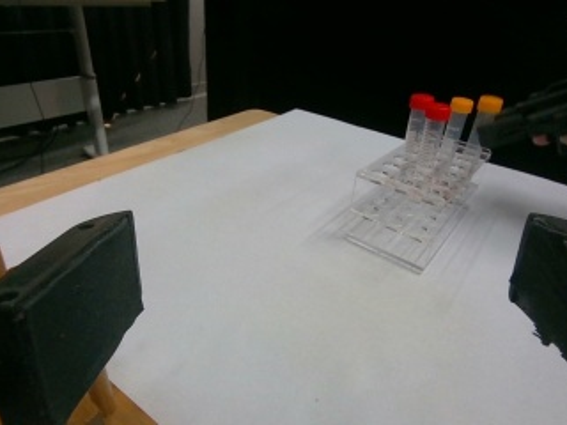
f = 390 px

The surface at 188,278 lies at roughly 0.311 metres from the camera.
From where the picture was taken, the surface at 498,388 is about 0.243 metres away.
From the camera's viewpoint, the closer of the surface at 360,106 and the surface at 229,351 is the surface at 229,351.
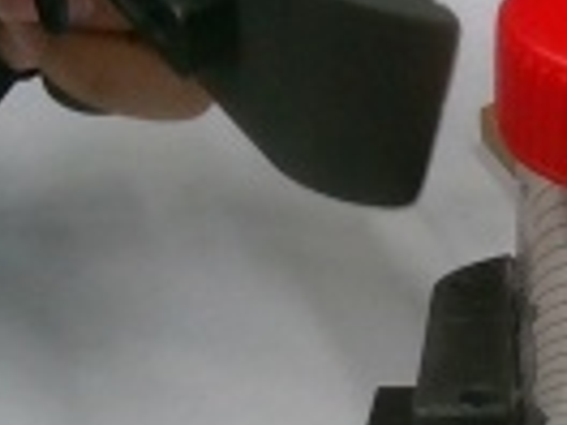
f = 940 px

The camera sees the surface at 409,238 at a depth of 0.312 metres.
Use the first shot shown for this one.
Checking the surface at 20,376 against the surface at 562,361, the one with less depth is the surface at 20,376.
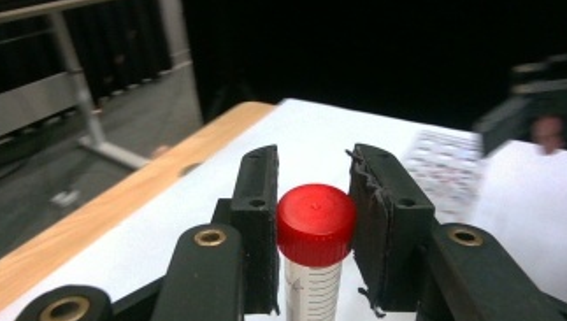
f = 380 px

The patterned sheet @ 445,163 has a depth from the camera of 0.492 metres.
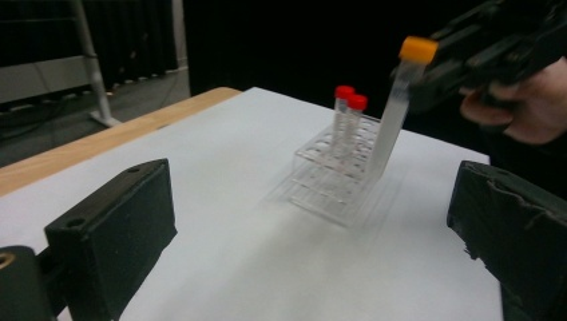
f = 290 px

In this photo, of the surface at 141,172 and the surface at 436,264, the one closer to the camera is the surface at 141,172.
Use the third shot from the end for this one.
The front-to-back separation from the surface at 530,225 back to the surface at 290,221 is 0.263 metres.
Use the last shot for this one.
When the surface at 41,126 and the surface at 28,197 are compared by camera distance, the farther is the surface at 41,126.
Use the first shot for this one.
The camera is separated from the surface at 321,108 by 1.319 metres.
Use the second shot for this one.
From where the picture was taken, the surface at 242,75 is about 0.086 metres away.
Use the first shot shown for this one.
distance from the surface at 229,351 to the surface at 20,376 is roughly 0.208 metres
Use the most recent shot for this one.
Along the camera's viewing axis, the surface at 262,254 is 0.290 metres out.
